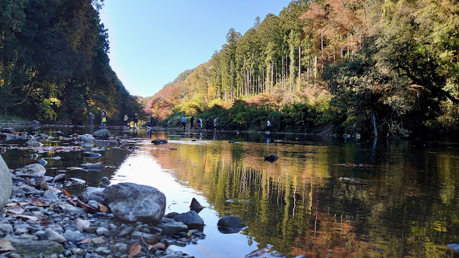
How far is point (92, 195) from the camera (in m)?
4.191
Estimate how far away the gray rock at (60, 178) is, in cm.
546.9
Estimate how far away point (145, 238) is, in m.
3.076
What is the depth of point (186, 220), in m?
3.697
